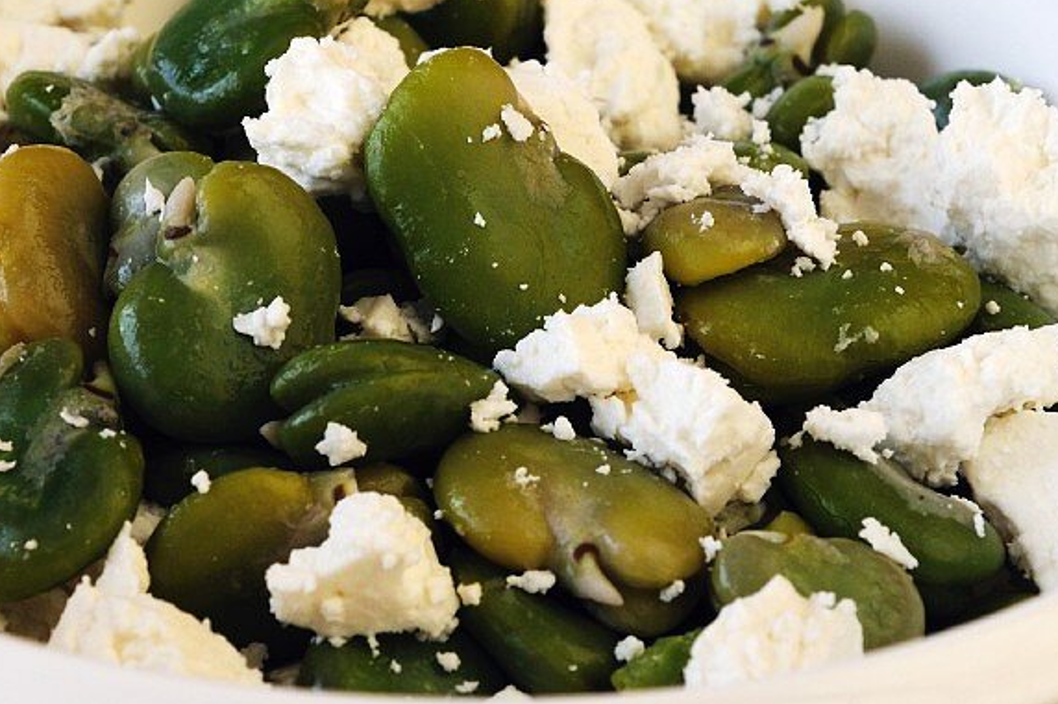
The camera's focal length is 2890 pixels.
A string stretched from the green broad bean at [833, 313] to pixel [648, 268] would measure 0.016 meters.
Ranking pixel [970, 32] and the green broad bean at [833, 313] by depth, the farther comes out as pixel [970, 32].
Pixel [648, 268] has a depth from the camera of 0.251 meters.
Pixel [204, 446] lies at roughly 0.248 meters from the camera.
